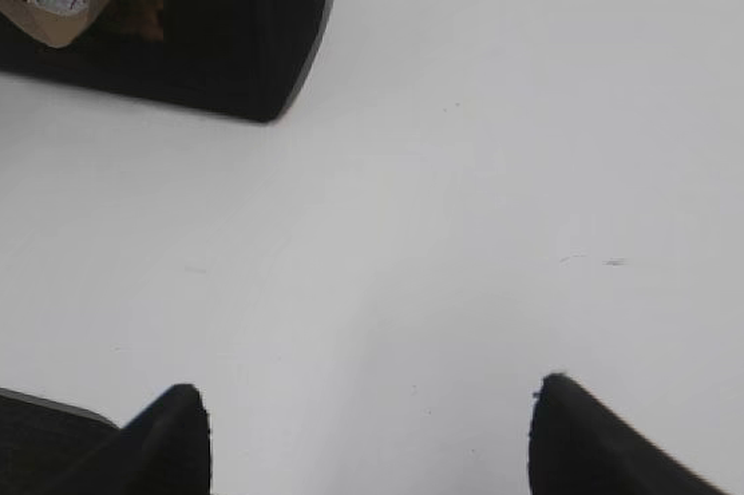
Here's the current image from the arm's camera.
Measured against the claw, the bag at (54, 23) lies left.
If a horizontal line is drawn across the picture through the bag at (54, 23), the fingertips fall below it.
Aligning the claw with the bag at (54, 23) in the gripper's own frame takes 17 centimeters left and 6 centimeters up.
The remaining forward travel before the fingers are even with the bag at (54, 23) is 31 centimeters.
